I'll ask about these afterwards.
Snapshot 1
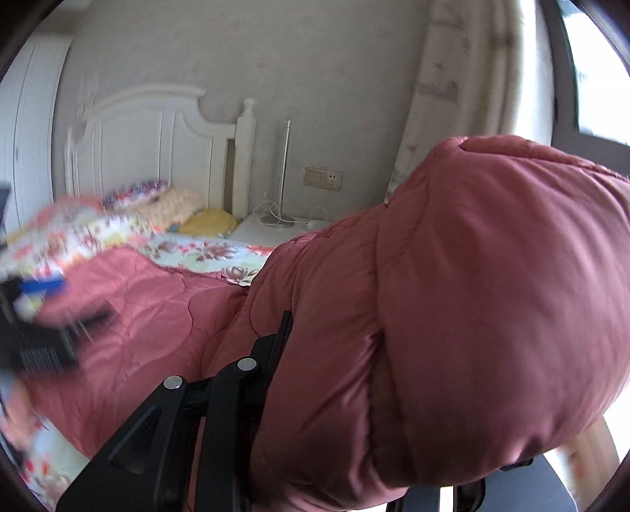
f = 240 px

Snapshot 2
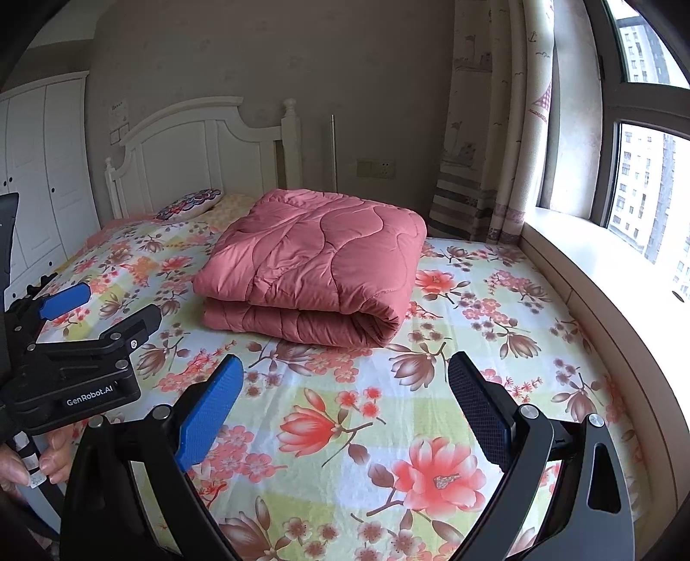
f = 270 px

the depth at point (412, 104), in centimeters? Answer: approx. 95.6 cm
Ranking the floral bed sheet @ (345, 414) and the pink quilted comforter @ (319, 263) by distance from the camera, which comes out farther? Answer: the pink quilted comforter
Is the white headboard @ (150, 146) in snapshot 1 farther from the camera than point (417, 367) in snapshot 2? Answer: yes
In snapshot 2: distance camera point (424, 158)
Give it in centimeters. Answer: approx. 108.8 cm
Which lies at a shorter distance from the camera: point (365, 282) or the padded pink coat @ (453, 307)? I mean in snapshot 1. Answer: the padded pink coat @ (453, 307)
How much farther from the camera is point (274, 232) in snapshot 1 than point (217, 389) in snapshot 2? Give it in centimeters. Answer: 91.7 cm
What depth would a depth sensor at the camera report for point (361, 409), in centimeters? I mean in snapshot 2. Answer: approx. 22.1 cm
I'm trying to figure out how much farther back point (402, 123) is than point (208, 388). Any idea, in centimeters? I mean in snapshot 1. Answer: approx. 89.3 cm
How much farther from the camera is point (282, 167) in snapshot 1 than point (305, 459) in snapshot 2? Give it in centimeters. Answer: 89.0 cm
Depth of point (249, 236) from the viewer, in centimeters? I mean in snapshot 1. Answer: approx. 94.5 cm
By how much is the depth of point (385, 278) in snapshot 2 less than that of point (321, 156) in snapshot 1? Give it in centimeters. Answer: 80.9 cm
